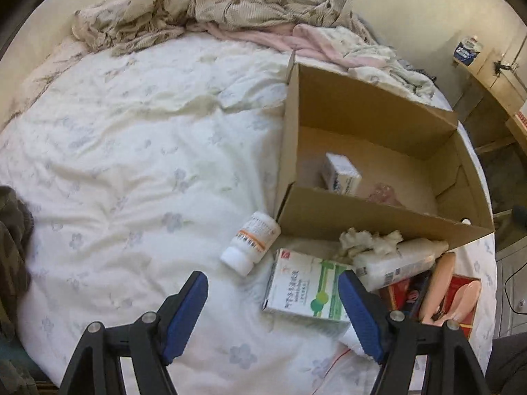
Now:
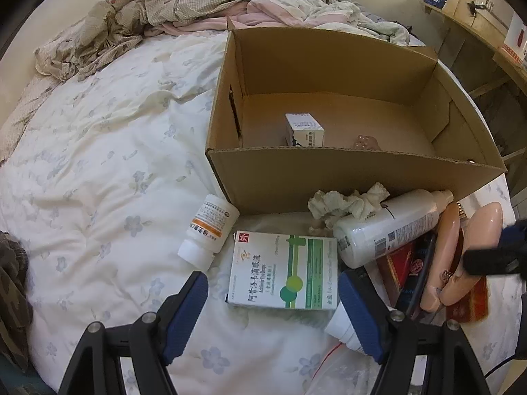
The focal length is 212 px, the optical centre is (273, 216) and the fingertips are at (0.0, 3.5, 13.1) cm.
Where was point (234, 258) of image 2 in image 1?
[276, 270]
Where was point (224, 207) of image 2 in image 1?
[272, 226]
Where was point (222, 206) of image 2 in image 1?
[271, 224]
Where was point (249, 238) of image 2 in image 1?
[291, 256]
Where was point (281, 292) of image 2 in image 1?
[312, 303]
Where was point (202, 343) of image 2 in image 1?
[234, 340]
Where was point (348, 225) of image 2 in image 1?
[368, 258]
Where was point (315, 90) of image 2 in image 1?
[350, 133]
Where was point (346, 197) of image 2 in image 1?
[374, 237]
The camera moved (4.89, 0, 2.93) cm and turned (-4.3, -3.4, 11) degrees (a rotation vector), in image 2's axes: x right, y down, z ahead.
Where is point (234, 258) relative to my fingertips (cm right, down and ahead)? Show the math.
Match in image 1: (276, 270)
Lens distortion: small
Without the rotation = (276, 270) rotated by (4.3, 3.4, -11) degrees = (297, 251)
Shift in x = 297 - 234 = 63 px
Pixels from centre = 297 - 273 = 24 px
Depth = (focal length * move right - pixels from centre * move ahead) / shift = (212 * 4.89 - 24 * 2.93) / 63 = (1036.68 - 70.32) / 63 = 966.36 / 63 = 15.3 cm
Right of the camera = (x - centre x) * depth / focal length = (234 - 273) * 15.3 / 212 = -2.8 cm
Down from the camera = (y - centre y) * depth / focal length = (258 - 216) * 15.3 / 212 = 3.0 cm
Offset = (right, down, depth) - fingertips = (-2.8, 3.0, 15.3) - (0.0, 3.5, 13.1) = (-2.8, -0.5, 2.2) cm
Between the fingers? no
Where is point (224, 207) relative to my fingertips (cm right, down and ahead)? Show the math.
Match in image 1: (272, 226)
Lens distortion: small
Without the rotation = (272, 226) rotated by (4.3, 3.4, -11) degrees = (285, 209)
Shift in x = 285 - 224 = 61 px
Pixels from centre = 285 - 273 = 12 px
Depth = (focal length * move right - pixels from centre * move ahead) / shift = (212 * 4.89 - 12 * 2.93) / 61 = (1036.68 - 35.16) / 61 = 1001.52 / 61 = 16.4 cm
Right of the camera = (x - centre x) * depth / focal length = (224 - 273) * 16.4 / 212 = -3.8 cm
Down from the camera = (y - centre y) * depth / focal length = (207 - 216) * 16.4 / 212 = -0.7 cm
Offset = (right, down, depth) - fingertips = (-3.8, -0.7, 16.4) - (0.0, 3.5, 13.1) = (-3.8, -4.2, 3.3) cm
Between the fingers? no
